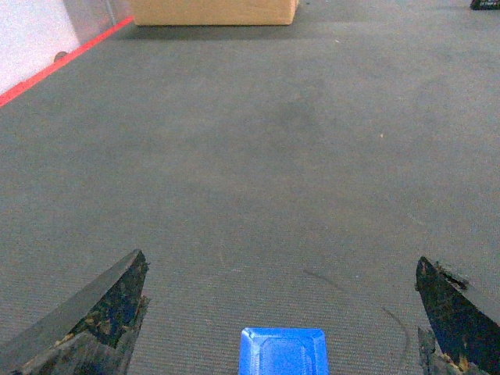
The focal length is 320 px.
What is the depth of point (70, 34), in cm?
79.7
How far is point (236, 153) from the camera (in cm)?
42.5
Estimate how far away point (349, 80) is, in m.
0.587
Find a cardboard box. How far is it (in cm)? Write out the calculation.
Pixel: (266, 15)
Edges: (133, 12), (294, 12)
Apparent size = 294 - 133 = 161 px
Physical size ≈ 45.8 cm
Distance from the camera = focal length · physical size / apparent size = 320 · 45.8 / 161 = 91.0 cm
